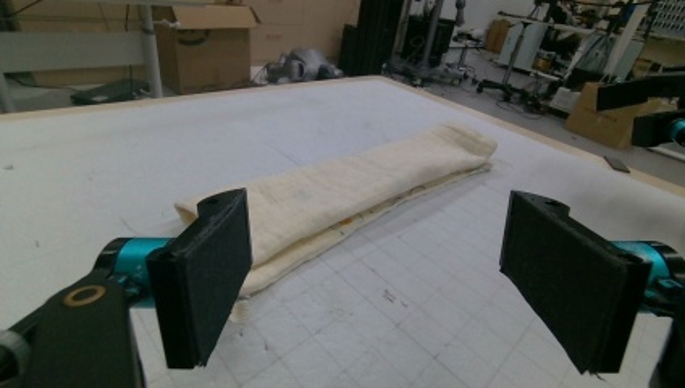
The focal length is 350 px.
Can the camera see the cloth right now?

Yep

I want to know how far the spot at (446,152) is from the camera.

0.345 m

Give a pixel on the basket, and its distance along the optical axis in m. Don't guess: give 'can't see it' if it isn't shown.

can't see it

